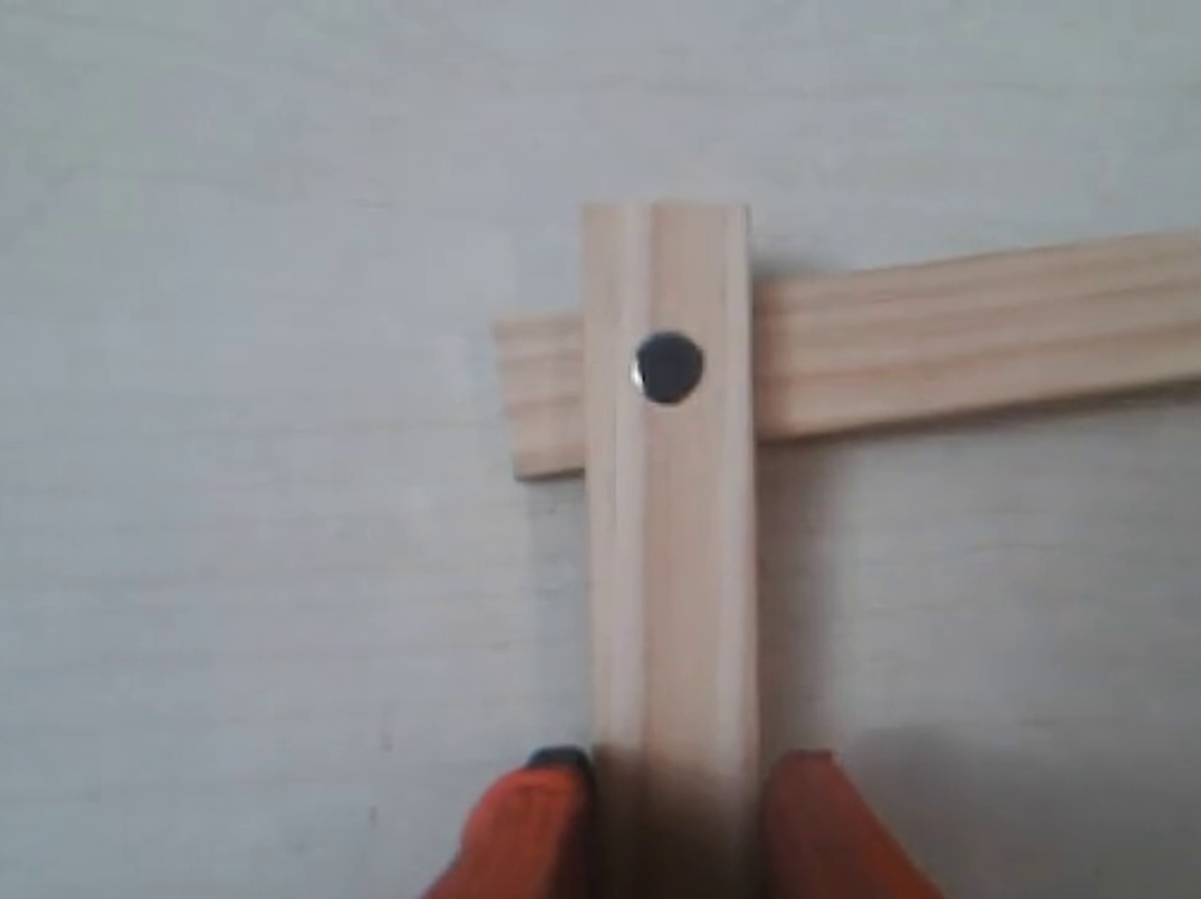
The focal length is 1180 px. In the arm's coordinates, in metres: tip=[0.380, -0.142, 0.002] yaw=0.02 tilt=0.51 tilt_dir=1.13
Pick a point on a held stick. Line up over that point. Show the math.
Held stick: pixel (672, 696)
Spot straight below the gripper: (671, 825)
Error right in the image ≈ -0.005 m
Error up in the image ≈ 0.015 m
Image right, in the arm's axes = (cos(yaw), sin(yaw)) = (cos(0.02), sin(0.02)) = (1.000, 0.020)
Image up, in the arm's axes = (-sin(yaw), cos(yaw)) = (-0.020, 1.000)
Move = error right × image right + error up × image up = -0.005 × (1.000, 0.020) + 0.015 × (-0.020, 1.000) = (-0.005, 0.015) m
Target = tip + move = (0.380, -0.142) + (-0.005, 0.015) = (0.375, -0.127) m
Distance to move = √((-0.005)² + 0.015²) = 0.016 m
Lined up already (within 0.02 m)? 0.016 < 0.02, so yes
